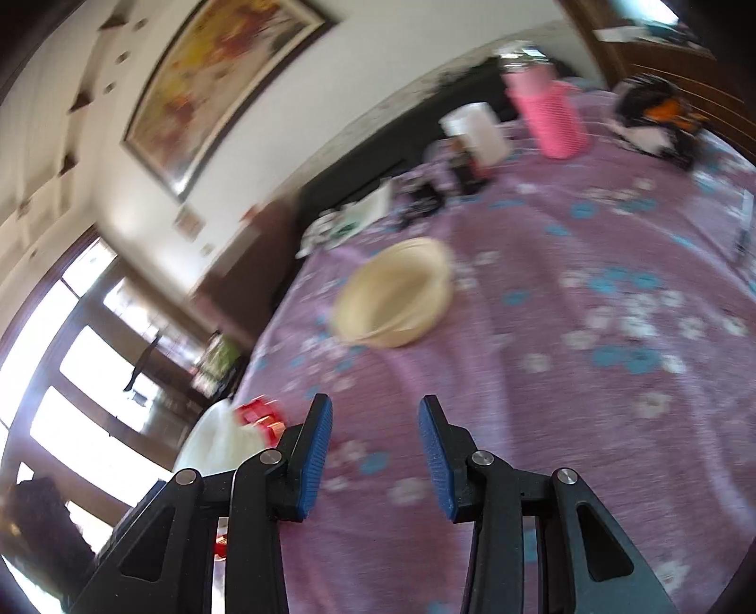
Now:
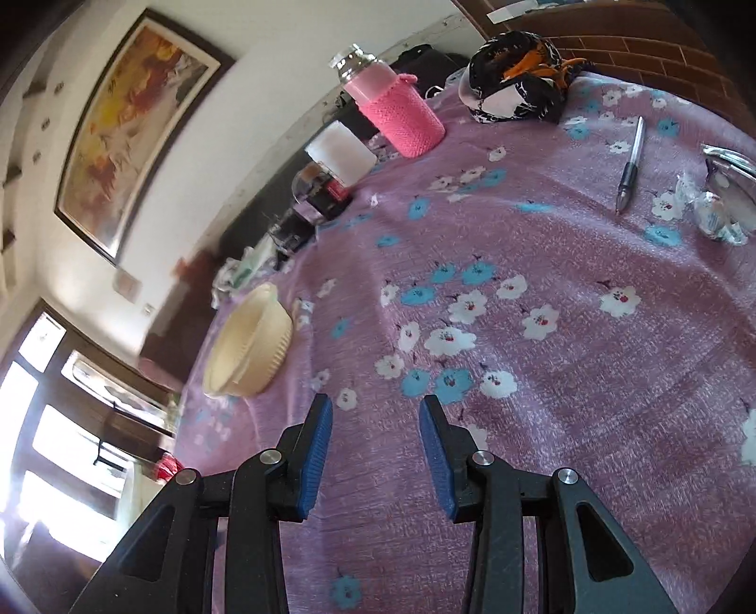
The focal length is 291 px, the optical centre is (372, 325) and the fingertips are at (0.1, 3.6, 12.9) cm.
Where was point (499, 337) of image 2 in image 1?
[666, 331]
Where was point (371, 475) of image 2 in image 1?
[569, 431]
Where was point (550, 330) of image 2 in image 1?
[700, 335]
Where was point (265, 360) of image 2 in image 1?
[428, 314]
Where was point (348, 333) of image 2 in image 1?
[526, 304]
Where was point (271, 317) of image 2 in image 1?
[440, 273]
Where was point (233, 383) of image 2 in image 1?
[394, 331]
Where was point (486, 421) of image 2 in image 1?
[667, 388]
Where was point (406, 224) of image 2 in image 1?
[571, 220]
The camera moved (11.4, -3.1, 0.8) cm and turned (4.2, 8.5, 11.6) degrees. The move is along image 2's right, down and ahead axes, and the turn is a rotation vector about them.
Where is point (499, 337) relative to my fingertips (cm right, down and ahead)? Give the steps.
In image 1: (666, 331)
Lens distortion: too large to triangulate
Depth by eye ~ 14.1 cm
Right of the camera ~ 6.6 cm
Down from the camera ~ 0.6 cm
Offset = (right, down, depth) - fingertips = (6.6, 0.6, 14.1) - (0.1, 3.6, 12.9) = (6.5, -3.0, 1.2) cm
If I closed now, would that point be between the fingertips? no
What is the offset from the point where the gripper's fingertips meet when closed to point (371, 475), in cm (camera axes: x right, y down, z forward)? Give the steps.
In image 1: (569, 431)
Lens distortion: too large to triangulate
Depth by eye ~ 14.7 cm
Right of the camera ~ -0.1 cm
Down from the camera ~ 8.4 cm
Offset = (right, down, depth) - fingertips = (-0.1, 8.4, 14.7) - (0.1, 3.6, 12.9) = (-0.2, 4.8, 1.8) cm
If I closed now, would that point be between the fingertips? no
